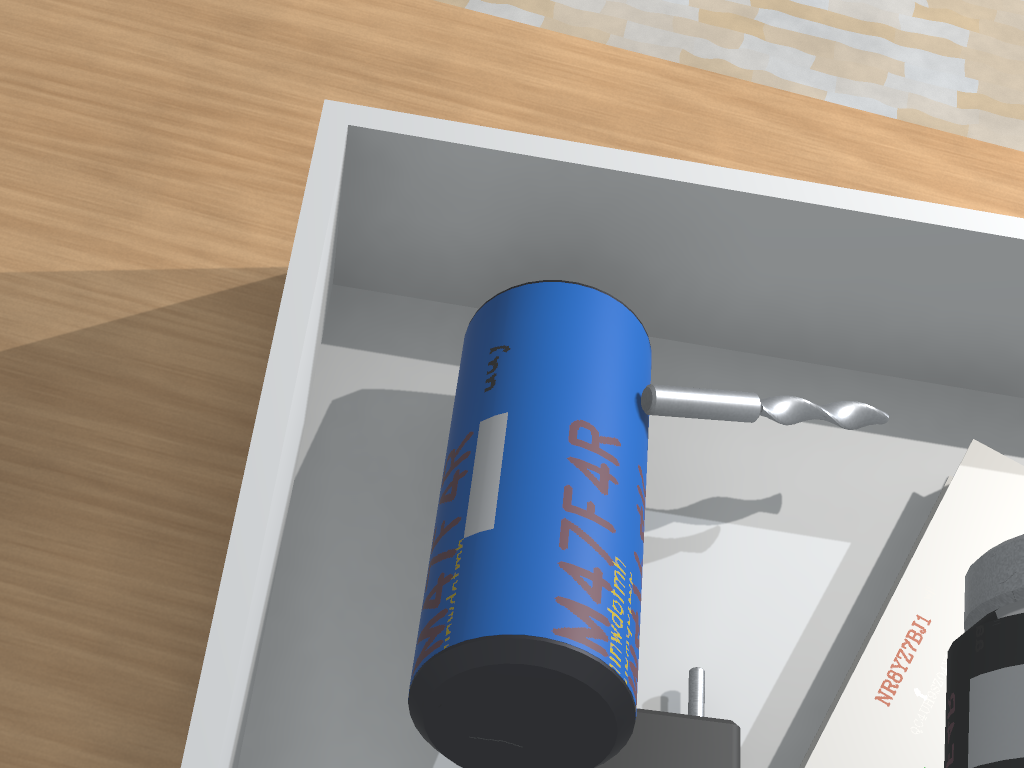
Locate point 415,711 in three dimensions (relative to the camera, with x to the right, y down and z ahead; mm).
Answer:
(-22, 76, 430)

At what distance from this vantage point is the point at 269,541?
1.471ft

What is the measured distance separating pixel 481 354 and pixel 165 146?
0.488 feet

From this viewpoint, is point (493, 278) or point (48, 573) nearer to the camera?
point (48, 573)

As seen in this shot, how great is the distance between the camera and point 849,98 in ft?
5.01

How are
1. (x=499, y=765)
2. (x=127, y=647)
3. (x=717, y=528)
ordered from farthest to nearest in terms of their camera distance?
1. (x=717, y=528)
2. (x=127, y=647)
3. (x=499, y=765)

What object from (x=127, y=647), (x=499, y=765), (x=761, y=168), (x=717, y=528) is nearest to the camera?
(x=499, y=765)

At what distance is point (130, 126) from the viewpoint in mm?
584

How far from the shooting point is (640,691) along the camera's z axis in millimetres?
497

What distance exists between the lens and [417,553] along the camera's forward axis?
20.10 inches

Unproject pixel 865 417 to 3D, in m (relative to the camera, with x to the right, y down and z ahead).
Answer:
(0.098, 0.009, 0.513)

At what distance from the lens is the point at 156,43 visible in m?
0.60

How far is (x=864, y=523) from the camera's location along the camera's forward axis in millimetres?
536

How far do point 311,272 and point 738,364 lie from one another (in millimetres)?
153

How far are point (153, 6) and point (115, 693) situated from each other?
0.25m

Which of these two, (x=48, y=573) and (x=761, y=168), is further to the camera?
(x=761, y=168)

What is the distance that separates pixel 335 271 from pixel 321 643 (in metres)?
0.12

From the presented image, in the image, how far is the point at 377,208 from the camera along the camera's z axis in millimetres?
526

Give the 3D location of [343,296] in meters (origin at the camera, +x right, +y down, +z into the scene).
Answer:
(-0.050, -0.026, 0.555)

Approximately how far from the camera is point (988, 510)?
0.52 metres

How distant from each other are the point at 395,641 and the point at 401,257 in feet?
0.38

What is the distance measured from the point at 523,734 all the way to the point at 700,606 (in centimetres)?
10.0

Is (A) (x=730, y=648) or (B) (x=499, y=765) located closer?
(B) (x=499, y=765)
